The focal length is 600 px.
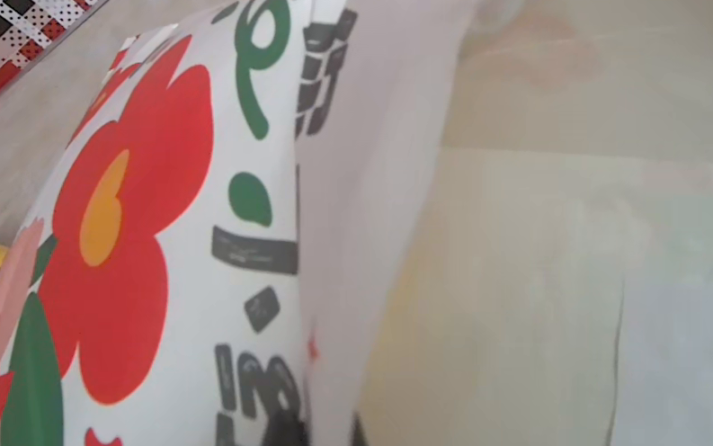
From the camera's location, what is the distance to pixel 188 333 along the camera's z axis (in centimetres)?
11.9

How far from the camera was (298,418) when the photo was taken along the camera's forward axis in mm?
96

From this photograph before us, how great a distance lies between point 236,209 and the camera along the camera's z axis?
119 mm

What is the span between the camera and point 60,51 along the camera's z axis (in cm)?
53.1

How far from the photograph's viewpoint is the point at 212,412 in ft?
0.371

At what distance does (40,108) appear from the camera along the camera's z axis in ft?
1.657

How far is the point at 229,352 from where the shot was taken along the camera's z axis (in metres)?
0.113
